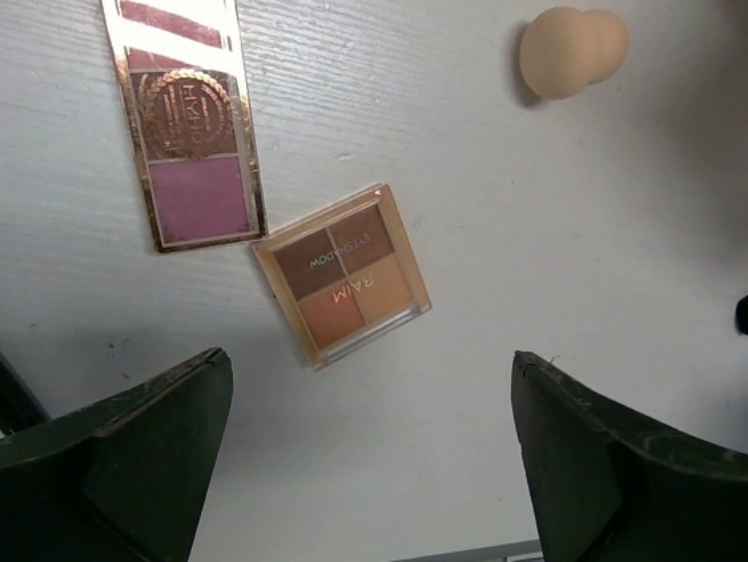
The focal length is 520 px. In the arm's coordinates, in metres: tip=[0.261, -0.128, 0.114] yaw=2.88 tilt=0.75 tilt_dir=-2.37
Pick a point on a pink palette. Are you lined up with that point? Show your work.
Pink palette: pixel (175, 35)
Going straight down, the gripper lands at: (283, 289)
Error right in the picture ≈ -0.037 m
Error up in the picture ≈ 0.102 m
Picture right, in the arm's axes = (cos(yaw), sin(yaw)) = (cos(2.88), sin(2.88)) = (-0.966, 0.259)
Picture up, in the arm's axes = (-sin(yaw), cos(yaw)) = (-0.259, -0.966)
Move = error right × picture right + error up × picture up = -0.037 × (-0.966, 0.259) + 0.102 × (-0.259, -0.966) = (0.009, -0.108) m
New position = tip + move = (0.261, -0.128) + (0.009, -0.108) = (0.270, -0.236) m
Distance to move = √(0.009² + (-0.108)²) = 0.108 m
Lined up (within 0.02 m)? 0.108 ≥ 0.02, so no
